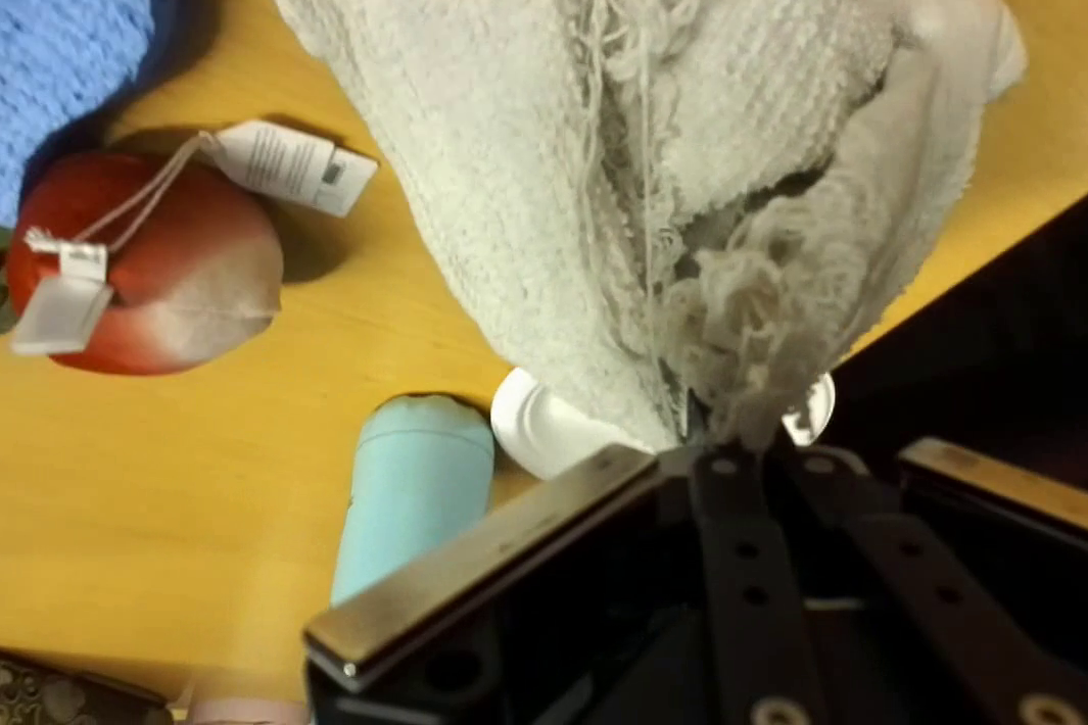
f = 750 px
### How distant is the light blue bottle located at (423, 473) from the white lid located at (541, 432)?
around 2.8 inches

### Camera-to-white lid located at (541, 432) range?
around 15.8 inches

